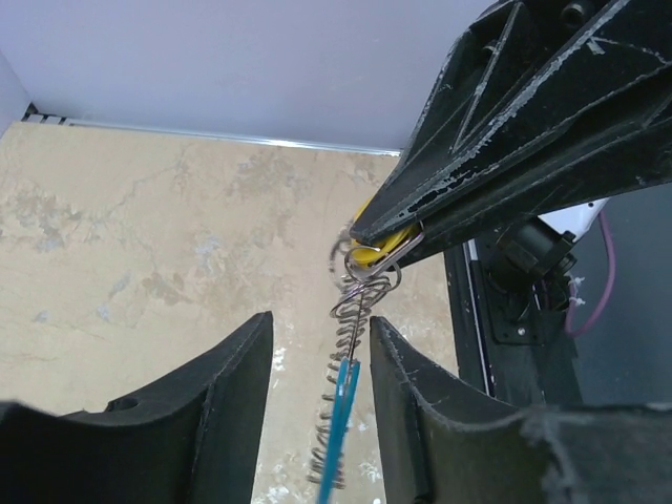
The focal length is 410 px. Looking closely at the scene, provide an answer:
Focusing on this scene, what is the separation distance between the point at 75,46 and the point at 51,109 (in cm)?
15.4

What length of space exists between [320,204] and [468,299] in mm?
263

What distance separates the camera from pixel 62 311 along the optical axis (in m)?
0.505

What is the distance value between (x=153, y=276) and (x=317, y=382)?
259mm

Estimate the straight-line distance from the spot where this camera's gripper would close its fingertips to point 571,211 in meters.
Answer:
0.399

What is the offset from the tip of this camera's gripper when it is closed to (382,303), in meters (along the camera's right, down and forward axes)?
(0.062, 0.042, 0.409)

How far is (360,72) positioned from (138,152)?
1.248 ft

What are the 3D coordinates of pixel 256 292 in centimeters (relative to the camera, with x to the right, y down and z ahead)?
(-11.5, 5.0, 54.7)

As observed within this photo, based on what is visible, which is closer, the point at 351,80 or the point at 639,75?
the point at 639,75

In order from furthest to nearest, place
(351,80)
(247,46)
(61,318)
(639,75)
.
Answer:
(351,80) > (247,46) > (61,318) > (639,75)

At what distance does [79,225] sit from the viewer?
573 mm

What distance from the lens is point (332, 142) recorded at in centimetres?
75.8

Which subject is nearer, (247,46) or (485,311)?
(485,311)

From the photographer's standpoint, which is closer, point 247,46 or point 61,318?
point 61,318

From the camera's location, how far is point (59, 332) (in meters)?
0.490

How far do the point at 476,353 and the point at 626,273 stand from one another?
29.0 cm

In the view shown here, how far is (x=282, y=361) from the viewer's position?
0.501m

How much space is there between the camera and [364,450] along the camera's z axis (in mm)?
456

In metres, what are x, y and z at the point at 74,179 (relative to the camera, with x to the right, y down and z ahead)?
(-0.409, -0.116, 0.616)

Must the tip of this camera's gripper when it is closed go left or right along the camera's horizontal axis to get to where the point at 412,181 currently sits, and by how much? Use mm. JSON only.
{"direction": "right", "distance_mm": 28}

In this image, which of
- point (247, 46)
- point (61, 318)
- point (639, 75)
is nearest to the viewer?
point (639, 75)

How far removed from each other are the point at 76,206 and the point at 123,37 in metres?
0.264

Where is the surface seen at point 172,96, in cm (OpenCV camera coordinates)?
(-28.9, -27.1, 69.1)

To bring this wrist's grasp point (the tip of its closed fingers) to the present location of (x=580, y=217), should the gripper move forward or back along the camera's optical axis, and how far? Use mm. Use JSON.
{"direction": "forward", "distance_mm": 291}

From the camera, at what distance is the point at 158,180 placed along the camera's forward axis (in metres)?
0.632

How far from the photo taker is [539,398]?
50.3cm

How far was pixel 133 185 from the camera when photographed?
0.621 meters
